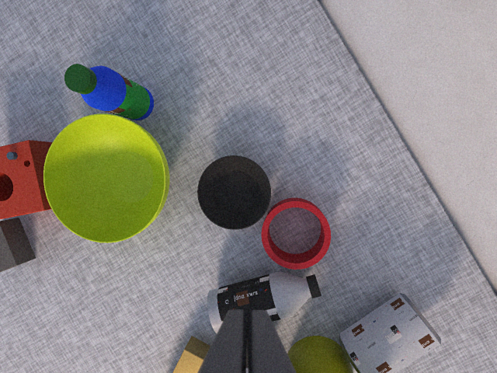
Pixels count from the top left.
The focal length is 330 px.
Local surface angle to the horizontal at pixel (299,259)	89°
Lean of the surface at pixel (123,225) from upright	36°
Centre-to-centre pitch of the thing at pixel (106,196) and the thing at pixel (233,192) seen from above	7in
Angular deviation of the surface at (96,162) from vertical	52°
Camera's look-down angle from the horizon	83°
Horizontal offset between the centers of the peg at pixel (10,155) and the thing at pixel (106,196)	6in
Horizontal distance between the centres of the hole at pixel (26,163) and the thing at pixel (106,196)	5in
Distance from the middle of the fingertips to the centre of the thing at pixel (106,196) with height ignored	9in
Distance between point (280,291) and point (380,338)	5in
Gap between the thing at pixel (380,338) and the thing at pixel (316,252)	4in
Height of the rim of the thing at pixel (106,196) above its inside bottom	3in
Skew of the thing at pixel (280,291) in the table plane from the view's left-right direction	17°
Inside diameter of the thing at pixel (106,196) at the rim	7in
